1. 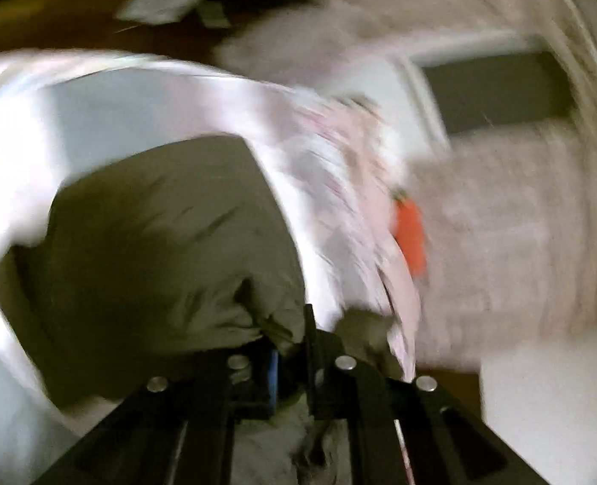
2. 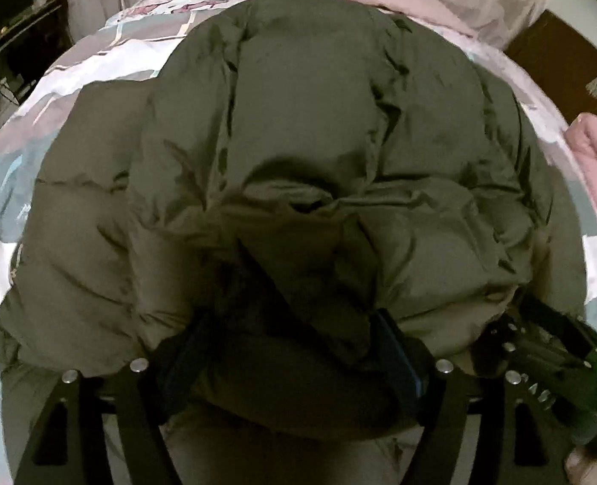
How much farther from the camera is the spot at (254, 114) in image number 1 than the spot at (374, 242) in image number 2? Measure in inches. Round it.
14 inches
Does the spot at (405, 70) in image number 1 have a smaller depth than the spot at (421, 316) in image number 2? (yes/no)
No
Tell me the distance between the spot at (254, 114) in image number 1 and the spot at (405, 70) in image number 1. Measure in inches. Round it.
44 inches
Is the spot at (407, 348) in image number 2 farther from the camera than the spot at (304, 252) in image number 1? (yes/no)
No
